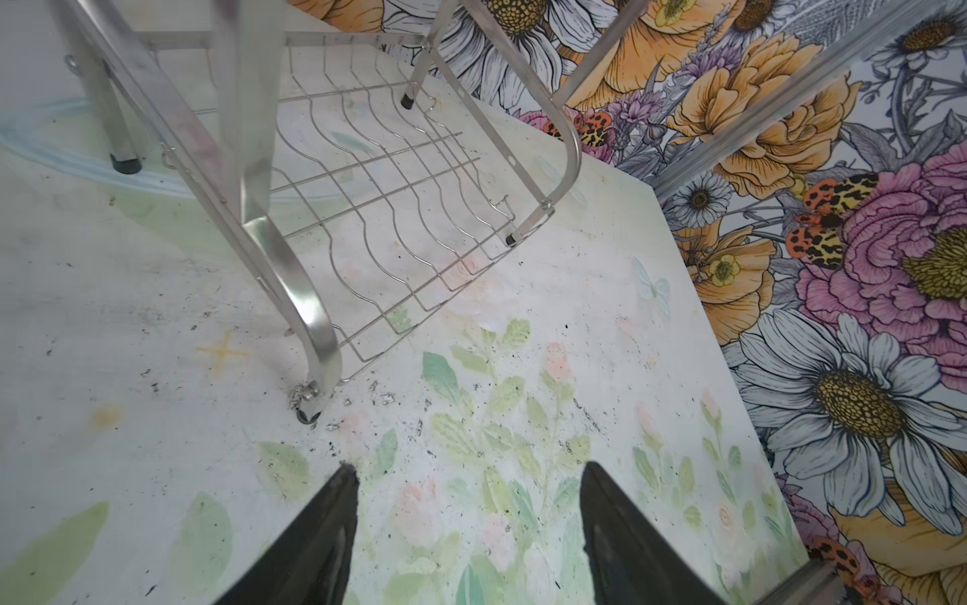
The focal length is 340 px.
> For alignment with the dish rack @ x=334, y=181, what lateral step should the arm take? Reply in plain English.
Roughly 14.1cm to the left.
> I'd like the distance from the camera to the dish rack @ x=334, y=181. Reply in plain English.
The camera is 34.6cm from the dish rack @ x=334, y=181.
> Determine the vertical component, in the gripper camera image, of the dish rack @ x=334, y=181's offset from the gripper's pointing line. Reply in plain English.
I'd say 2.7cm up.
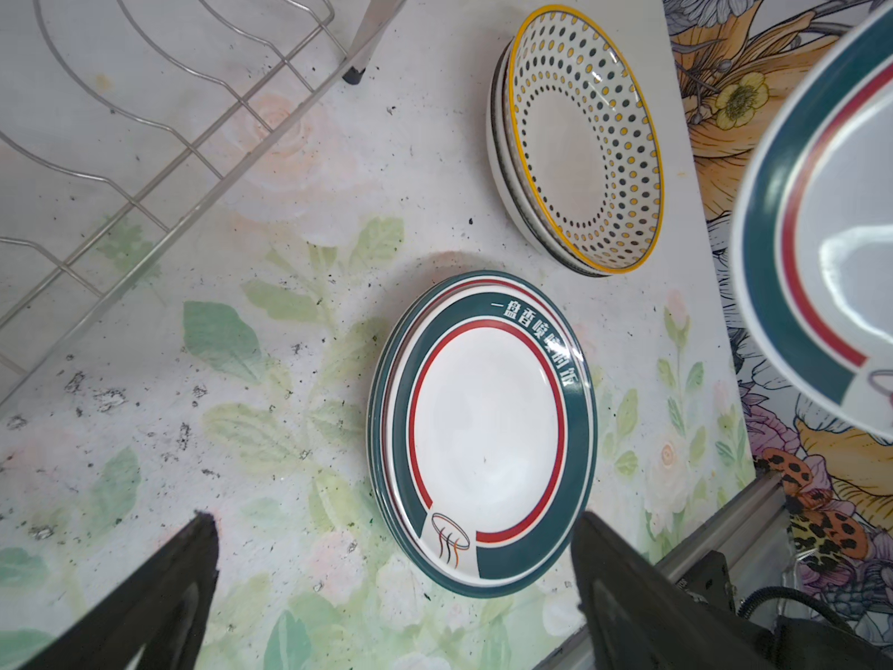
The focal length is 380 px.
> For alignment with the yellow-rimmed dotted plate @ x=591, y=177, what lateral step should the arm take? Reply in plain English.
Roughly 17.7cm to the right.
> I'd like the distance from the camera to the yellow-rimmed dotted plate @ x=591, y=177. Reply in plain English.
The camera is 34.6cm from the yellow-rimmed dotted plate @ x=591, y=177.
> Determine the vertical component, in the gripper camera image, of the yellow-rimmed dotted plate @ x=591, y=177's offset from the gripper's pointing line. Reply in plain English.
I'd say 4.5cm up.
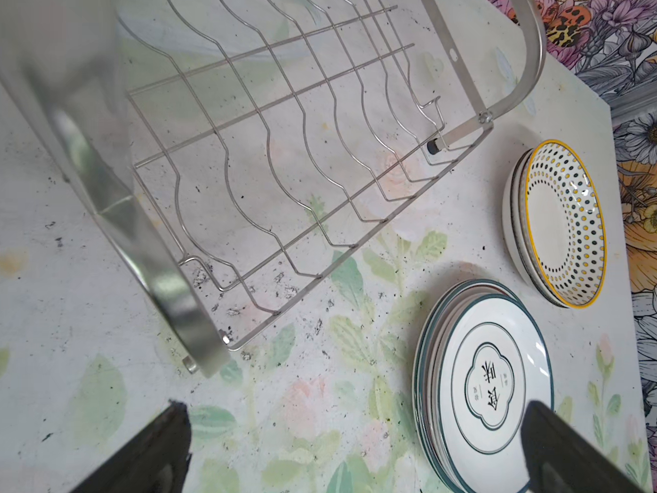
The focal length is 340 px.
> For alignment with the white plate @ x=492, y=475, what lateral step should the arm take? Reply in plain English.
Roughly 12.7cm to the right.
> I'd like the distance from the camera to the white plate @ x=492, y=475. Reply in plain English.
The camera is 32.1cm from the white plate @ x=492, y=475.
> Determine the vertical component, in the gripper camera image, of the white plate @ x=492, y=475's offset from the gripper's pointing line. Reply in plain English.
I'd say 25.0cm down.
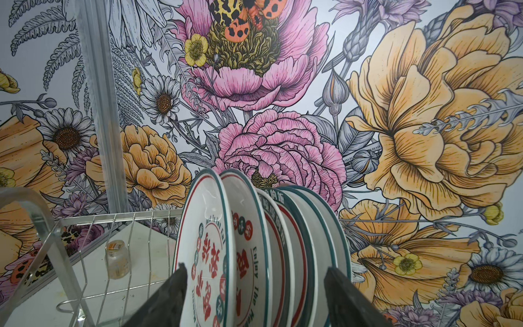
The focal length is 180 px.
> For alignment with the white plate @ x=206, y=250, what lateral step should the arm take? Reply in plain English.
Roughly 5.3cm to the left.
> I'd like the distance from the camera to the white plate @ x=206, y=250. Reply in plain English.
The camera is 18.8cm from the white plate @ x=206, y=250.
